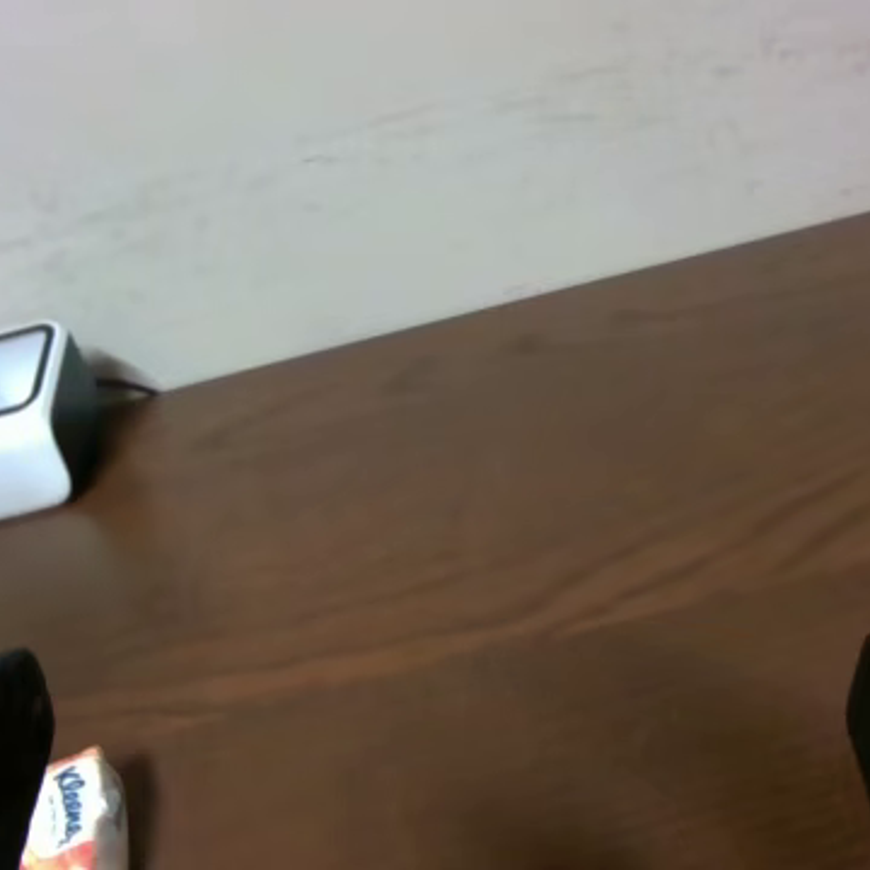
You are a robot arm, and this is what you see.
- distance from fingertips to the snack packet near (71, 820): 9 inches
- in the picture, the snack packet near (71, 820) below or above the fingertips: below
